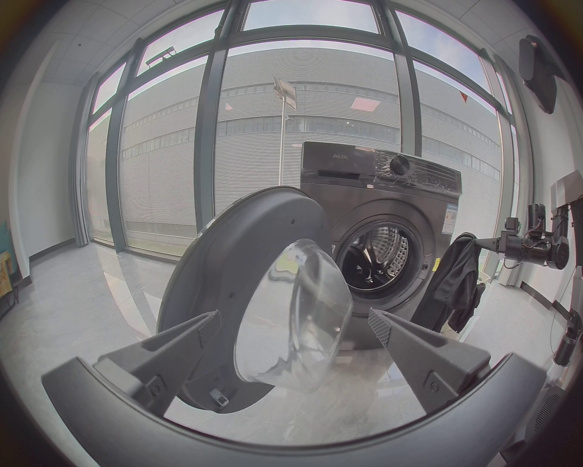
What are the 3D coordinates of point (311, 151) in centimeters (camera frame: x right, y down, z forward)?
(5.8, -23.2, 41.7)

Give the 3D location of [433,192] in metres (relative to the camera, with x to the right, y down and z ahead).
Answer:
(0.464, -0.133, 0.396)

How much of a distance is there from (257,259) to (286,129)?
114.8cm

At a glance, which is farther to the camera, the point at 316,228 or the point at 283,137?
the point at 283,137

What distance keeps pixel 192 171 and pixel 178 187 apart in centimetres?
20.4

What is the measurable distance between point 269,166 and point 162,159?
989 mm

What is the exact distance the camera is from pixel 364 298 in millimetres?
545

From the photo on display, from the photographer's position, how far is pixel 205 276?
5.17 inches

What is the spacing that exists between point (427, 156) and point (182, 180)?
1.885 metres

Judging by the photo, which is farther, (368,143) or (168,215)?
(168,215)

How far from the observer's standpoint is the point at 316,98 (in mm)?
939

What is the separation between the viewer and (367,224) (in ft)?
1.516

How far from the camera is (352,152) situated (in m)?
0.405

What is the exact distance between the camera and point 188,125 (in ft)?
3.153

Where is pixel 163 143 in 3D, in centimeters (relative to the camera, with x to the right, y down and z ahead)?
(-111.9, -79.2, 103.1)

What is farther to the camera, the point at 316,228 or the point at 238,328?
the point at 316,228

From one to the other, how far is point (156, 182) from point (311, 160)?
149.2cm

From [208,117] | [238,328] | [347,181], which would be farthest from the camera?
[208,117]

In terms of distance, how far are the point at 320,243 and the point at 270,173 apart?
35.69 inches

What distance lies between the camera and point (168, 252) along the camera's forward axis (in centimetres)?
127.7

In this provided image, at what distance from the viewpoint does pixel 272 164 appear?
108.6cm

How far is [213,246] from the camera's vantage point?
137 millimetres

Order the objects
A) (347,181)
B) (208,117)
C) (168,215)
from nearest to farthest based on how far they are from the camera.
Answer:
(347,181) → (208,117) → (168,215)
